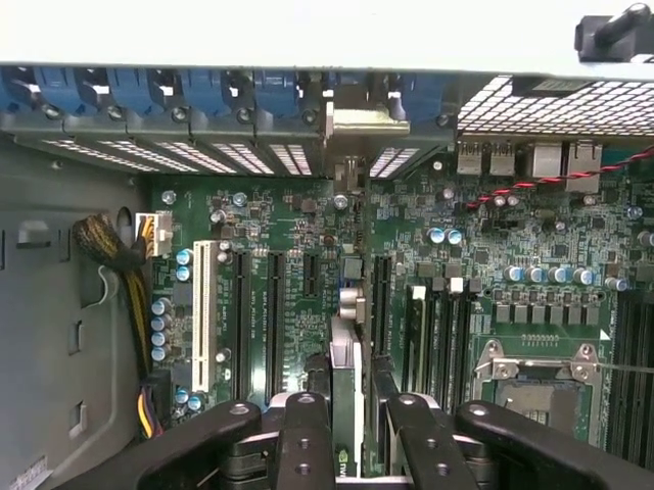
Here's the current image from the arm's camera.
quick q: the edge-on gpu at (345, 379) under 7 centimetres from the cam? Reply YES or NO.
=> NO.
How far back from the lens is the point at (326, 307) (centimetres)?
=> About 23.6 centimetres.
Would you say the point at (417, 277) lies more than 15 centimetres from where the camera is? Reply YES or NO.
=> YES.
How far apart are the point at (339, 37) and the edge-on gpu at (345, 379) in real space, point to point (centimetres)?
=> About 10.1 centimetres.
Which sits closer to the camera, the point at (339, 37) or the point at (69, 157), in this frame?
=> The point at (339, 37).
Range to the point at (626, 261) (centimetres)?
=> About 23.3 centimetres.
